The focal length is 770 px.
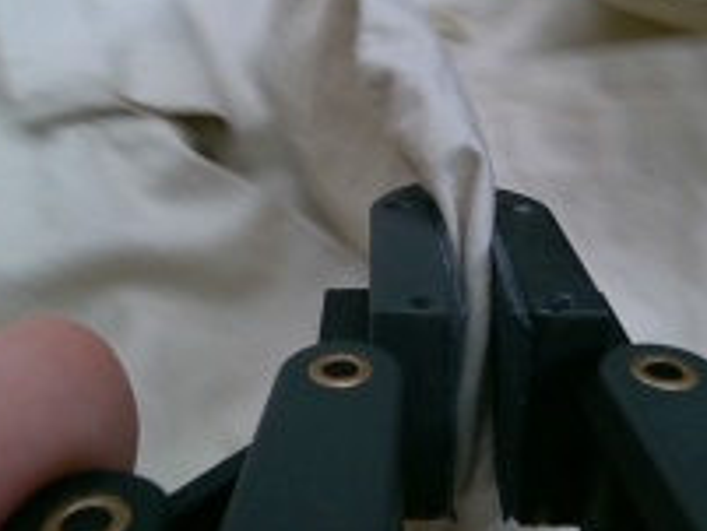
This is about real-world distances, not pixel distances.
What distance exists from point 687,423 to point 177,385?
83mm

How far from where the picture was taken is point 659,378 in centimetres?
7.3

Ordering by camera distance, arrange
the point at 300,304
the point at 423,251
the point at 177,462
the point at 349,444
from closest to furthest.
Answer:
the point at 349,444, the point at 423,251, the point at 177,462, the point at 300,304

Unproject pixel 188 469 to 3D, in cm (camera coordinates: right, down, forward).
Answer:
(-2.4, 2.9, 11.4)

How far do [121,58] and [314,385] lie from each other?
13.2cm

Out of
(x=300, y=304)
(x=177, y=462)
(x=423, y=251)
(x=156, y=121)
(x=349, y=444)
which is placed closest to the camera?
(x=349, y=444)

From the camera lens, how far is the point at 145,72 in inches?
6.91

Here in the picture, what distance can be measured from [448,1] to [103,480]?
17.3 centimetres

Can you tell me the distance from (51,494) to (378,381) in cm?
2.9

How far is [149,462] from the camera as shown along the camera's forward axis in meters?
0.114

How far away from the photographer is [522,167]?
17.5cm

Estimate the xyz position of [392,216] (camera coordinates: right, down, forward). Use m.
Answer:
(0.005, -0.006, 0.097)

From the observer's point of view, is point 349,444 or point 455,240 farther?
point 455,240

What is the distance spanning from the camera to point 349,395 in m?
0.070

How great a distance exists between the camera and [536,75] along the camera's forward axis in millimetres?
191

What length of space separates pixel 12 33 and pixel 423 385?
149mm

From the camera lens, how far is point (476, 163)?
0.100 meters

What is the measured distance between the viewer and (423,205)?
0.101m

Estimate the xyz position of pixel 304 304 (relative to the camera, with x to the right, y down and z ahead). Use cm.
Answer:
(-0.9, 0.7, 14.5)

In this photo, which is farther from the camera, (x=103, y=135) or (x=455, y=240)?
(x=103, y=135)

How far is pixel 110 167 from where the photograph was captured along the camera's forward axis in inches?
6.23

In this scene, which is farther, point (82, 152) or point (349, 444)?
point (82, 152)
